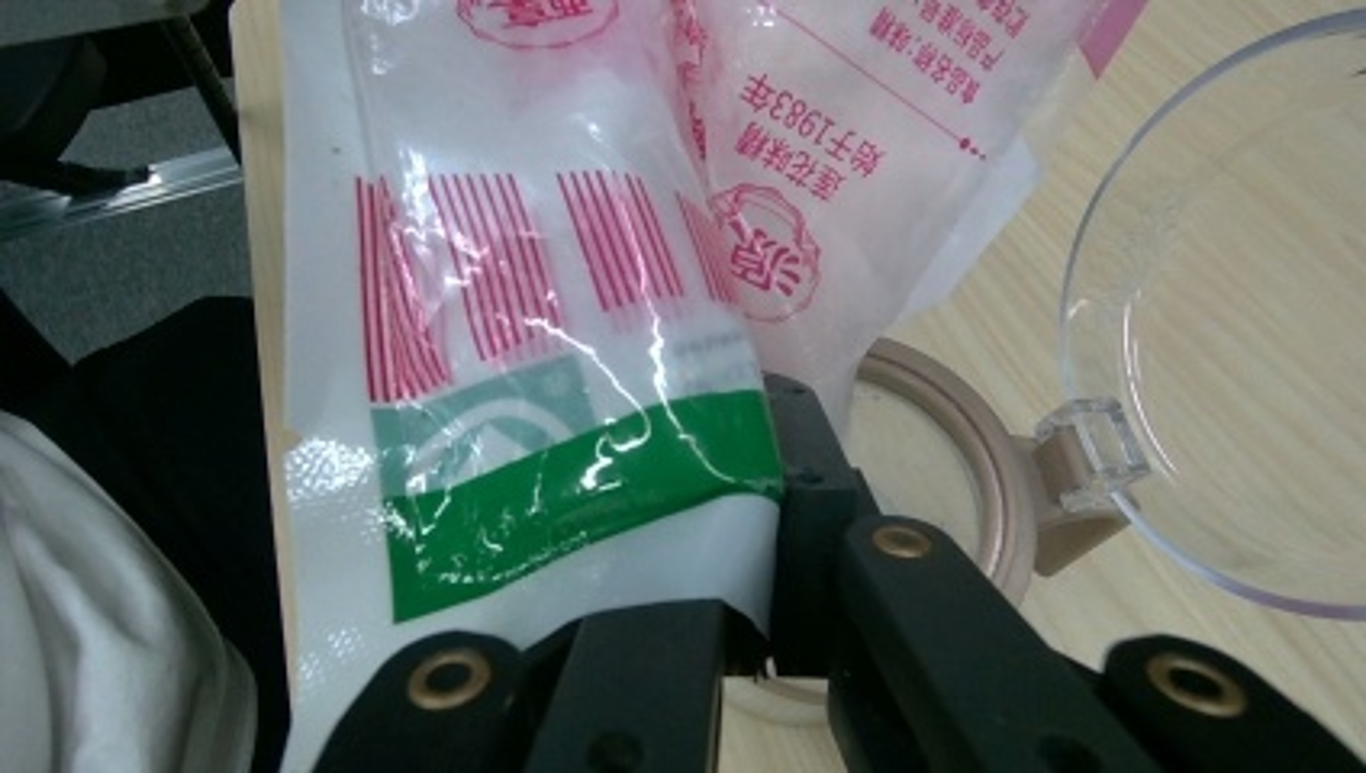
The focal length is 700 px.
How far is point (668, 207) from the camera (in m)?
0.091
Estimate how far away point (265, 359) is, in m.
0.276
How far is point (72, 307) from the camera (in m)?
1.160
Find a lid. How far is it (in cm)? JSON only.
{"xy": [1216, 268], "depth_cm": 27.7}
